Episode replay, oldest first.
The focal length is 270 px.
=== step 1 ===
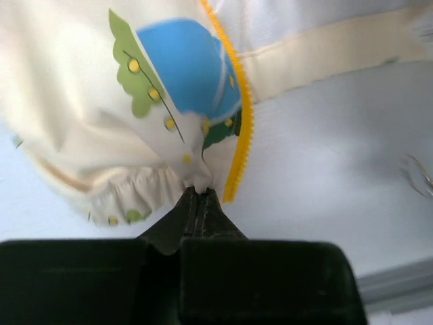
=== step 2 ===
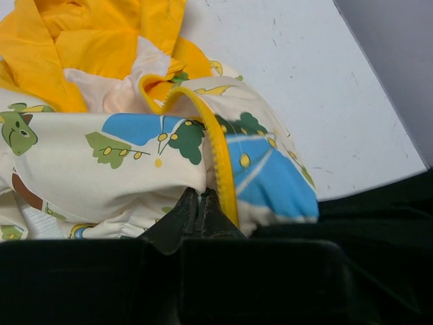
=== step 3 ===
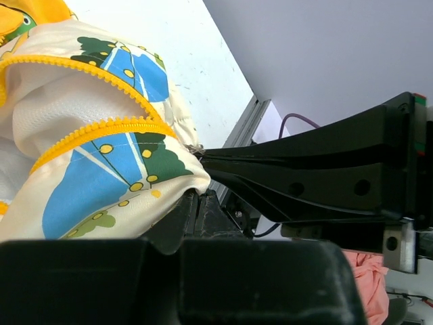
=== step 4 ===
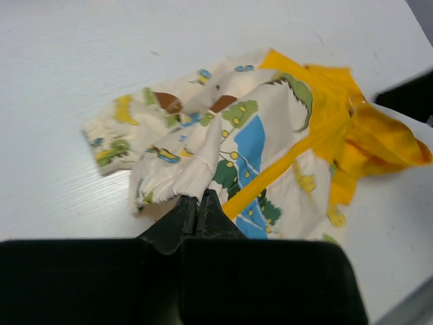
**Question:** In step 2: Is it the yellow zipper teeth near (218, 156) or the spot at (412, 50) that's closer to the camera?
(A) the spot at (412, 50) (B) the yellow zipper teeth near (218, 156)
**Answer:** B

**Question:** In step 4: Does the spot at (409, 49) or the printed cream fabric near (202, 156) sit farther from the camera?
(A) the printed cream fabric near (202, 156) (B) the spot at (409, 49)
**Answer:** B

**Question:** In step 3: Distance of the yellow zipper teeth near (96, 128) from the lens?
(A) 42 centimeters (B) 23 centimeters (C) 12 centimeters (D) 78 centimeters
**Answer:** C

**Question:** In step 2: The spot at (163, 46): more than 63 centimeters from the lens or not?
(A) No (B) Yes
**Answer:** A

